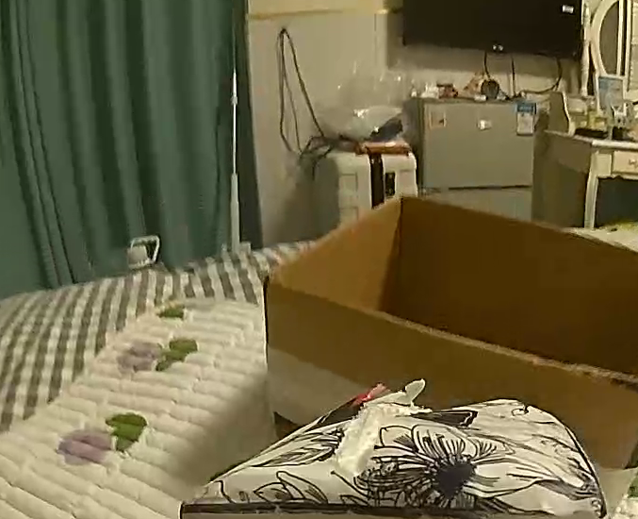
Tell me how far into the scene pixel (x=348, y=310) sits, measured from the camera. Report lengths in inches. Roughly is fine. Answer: The depth is 11 inches.
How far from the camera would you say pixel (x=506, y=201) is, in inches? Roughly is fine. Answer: Around 74 inches.
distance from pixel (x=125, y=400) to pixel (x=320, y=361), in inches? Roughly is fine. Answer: It comes to 7 inches.
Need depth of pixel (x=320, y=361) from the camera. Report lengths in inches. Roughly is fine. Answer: 12 inches.
